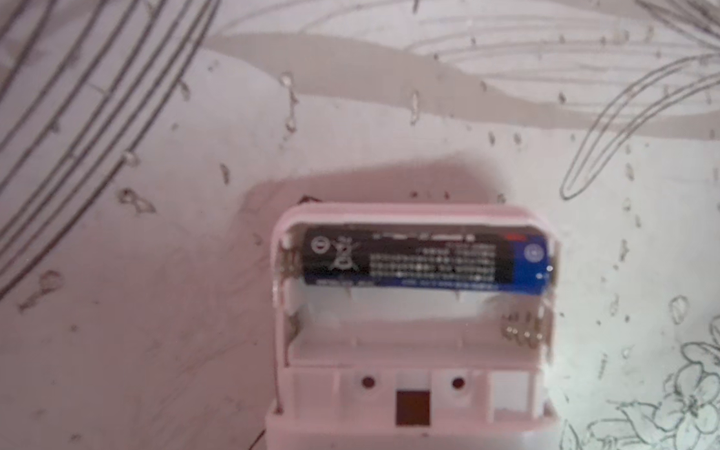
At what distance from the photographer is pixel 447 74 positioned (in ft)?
0.295

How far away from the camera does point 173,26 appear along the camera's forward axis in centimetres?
8.5

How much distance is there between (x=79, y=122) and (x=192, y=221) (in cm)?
2.4

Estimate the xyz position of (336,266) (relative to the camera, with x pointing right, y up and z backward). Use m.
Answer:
(-0.004, -0.007, -0.074)

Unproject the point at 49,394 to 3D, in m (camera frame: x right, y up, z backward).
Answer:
(-0.059, -0.031, -0.089)

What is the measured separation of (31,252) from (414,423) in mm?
74

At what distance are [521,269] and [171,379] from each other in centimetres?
7.1

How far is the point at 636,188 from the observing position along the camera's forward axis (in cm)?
9.6

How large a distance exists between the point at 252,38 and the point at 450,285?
55 millimetres

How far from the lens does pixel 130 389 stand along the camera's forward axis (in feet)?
0.294

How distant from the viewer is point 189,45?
0.086 meters

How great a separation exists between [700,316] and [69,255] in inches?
5.57

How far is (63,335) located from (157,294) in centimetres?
1.8

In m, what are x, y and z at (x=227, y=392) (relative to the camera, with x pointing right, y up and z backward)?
(-0.027, -0.033, -0.091)

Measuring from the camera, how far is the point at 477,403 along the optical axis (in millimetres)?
69

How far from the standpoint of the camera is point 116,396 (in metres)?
0.090

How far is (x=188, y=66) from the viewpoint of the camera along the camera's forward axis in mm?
86

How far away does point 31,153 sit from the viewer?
0.085m
